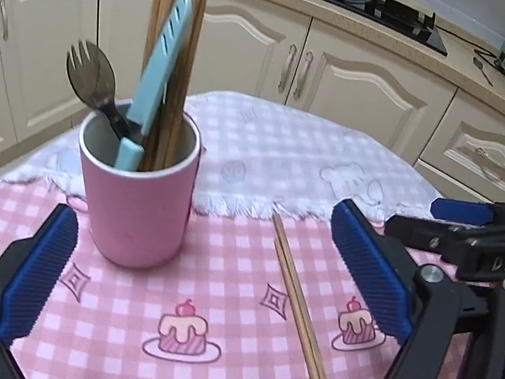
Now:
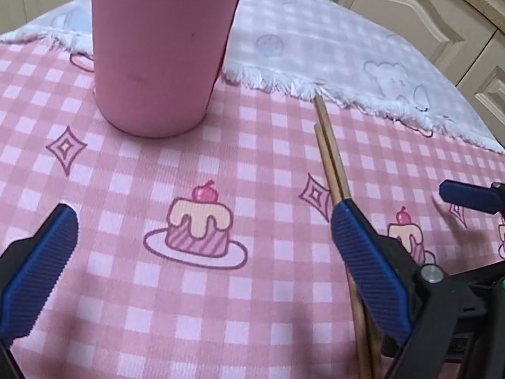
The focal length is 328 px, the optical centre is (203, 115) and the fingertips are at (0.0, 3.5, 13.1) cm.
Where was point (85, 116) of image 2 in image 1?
[86, 253]
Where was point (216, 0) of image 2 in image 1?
[179, 184]
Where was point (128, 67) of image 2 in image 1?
[118, 228]
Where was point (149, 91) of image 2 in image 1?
[135, 241]
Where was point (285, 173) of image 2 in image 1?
[248, 286]
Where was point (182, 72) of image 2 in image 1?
[159, 228]
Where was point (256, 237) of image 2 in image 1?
[227, 338]
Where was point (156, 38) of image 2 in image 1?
[137, 212]
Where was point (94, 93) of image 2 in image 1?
[91, 233]
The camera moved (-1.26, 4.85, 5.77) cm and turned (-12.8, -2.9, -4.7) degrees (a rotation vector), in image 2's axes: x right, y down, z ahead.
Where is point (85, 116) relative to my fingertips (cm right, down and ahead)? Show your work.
Same point in image 1: (86, 253)
Lens distortion: too large to triangulate
Estimated depth: about 20.4 cm
Right of the camera: about -7.7 cm
Down from the camera: about 0.0 cm
From the fingertips = (right, down, depth) - fingertips = (-7.7, 0.0, 20.4) - (0.0, 3.5, 13.1) = (-7.7, -3.5, 7.3) cm
Between the fingers? no
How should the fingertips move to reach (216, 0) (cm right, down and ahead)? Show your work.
Same point in image 1: (179, 184)
Lens distortion: small
With the camera's turn undone = (179, 184) rotated by (12.8, 2.9, 4.7) degrees = (194, 108)
Disparity in y = 108 - 0 = 108 px
Pixels from centre = 108 - 115 = -7 px
Depth = (focal length * move down - pixels from centre * move ahead) / disparity = (328 * 4.85 - (-7) * 5.77) / 108 = (1590.8 - (-40.39)) / 108 = 1631.19 / 108 = 15.1 cm
Right of the camera: about 0.6 cm
Down from the camera: about -5.5 cm
From the fingertips = (right, down, depth) - fingertips = (0.6, -5.5, 15.1) - (0.0, 3.5, 13.1) = (0.6, -9.0, 2.0) cm
Between the fingers? no
